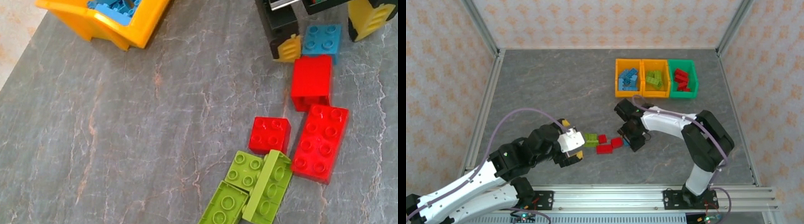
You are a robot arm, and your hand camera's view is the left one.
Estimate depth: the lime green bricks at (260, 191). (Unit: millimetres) 248 mm
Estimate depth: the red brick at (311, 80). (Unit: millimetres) 261 mm
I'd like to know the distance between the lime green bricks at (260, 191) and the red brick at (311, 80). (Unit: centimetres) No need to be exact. 11 cm
